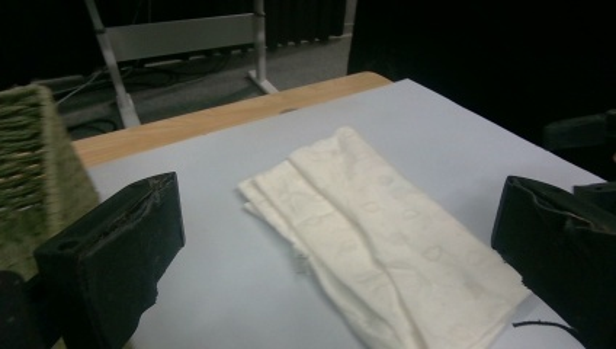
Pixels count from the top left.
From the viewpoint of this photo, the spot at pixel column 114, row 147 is 42.2 centimetres away.
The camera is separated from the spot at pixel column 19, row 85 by 168.1 centimetres.
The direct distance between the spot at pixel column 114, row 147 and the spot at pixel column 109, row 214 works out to 42.0 centimetres.
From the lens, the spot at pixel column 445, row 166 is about 40.6 centimetres away.
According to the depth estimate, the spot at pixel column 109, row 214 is 6.7 centimetres from the camera.
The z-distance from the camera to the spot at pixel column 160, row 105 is 166.7 centimetres.
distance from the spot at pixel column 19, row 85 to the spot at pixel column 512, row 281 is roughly 230.1 centimetres
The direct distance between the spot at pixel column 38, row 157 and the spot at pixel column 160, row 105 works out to 153.1 centimetres.
